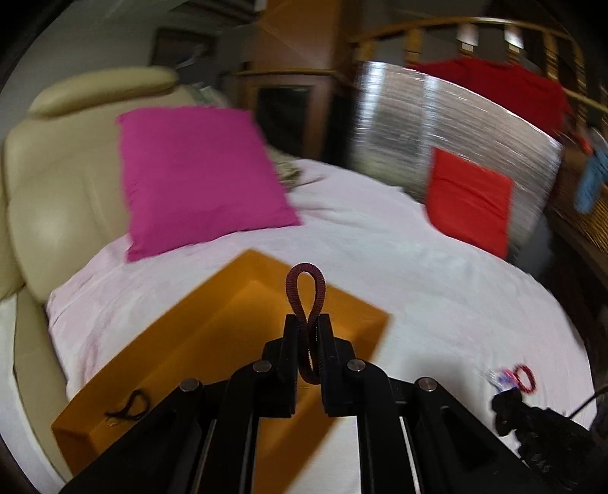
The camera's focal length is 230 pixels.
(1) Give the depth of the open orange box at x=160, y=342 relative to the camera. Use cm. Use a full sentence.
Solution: The open orange box at x=160, y=342 sits 20.9 centimeters from the camera.
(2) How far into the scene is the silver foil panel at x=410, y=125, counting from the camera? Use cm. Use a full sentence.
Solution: The silver foil panel at x=410, y=125 sits 78.4 centimeters from the camera.
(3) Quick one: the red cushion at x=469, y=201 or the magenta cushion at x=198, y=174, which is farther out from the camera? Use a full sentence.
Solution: Between the red cushion at x=469, y=201 and the magenta cushion at x=198, y=174, the one that lies farther from the camera is the red cushion.
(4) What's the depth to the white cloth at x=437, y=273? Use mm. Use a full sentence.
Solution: Along the camera's viewing axis, the white cloth at x=437, y=273 is 434 millimeters out.
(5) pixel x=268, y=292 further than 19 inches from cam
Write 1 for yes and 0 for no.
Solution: 0
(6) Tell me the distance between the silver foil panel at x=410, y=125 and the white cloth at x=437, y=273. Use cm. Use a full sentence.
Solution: The direct distance between the silver foil panel at x=410, y=125 and the white cloth at x=437, y=273 works out to 71.2 centimeters.
